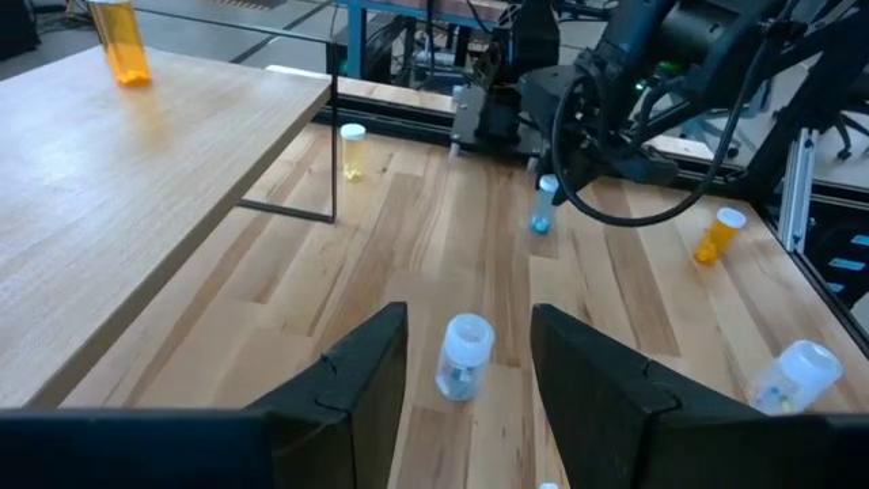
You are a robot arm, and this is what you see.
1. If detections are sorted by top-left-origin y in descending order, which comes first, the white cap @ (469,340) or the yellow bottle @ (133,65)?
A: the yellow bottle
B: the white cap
B
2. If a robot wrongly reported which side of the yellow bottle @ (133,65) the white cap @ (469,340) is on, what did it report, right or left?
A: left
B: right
A
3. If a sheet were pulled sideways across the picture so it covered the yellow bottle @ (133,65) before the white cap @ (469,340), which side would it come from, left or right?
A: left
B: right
A
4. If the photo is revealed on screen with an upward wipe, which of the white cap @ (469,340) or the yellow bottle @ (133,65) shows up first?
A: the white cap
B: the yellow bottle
A
